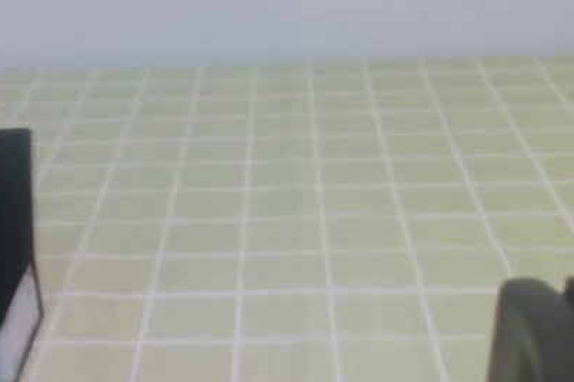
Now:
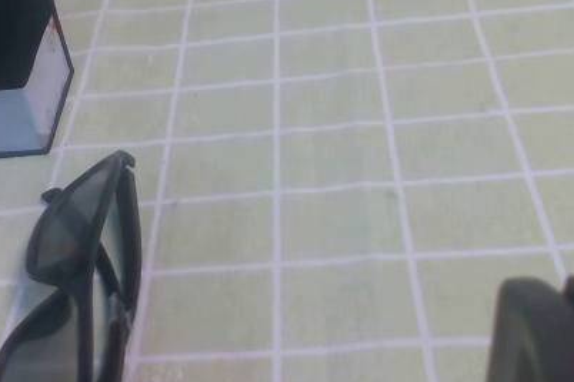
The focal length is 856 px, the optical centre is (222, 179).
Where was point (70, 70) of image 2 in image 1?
[40, 313]
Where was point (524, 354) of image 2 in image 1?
on the gripper
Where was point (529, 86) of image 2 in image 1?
[470, 369]
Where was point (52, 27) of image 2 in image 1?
[28, 275]
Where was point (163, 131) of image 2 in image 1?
out of view
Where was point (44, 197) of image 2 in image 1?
out of view
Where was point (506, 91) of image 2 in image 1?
[449, 373]
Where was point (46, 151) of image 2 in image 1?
out of view
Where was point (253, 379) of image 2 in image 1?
out of view
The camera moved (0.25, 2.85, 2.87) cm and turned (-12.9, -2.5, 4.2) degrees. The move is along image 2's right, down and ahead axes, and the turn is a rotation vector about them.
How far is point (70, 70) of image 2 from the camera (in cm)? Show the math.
Same point in image 1: (40, 313)
Lens distortion: small
Without the rotation = (40, 313) rotated by (12.9, 2.5, -4.2) degrees = (84, 130)
Parallax in y = 130 - 70 = 60 px
Pixels from centre = 130 - 179 = -49 px
Depth = (focal length × move down - pixels from centre × move ahead) / parallax = (856 × 2.85 - (-49) × 2.87) / 60 = (2439.6 - (-140.63)) / 60 = 2580.23 / 60 = 43.0 cm
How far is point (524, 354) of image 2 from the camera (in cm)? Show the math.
Same point in image 1: it moves with the camera, so can't triangulate
Depth by eye ≈ 10.1 cm
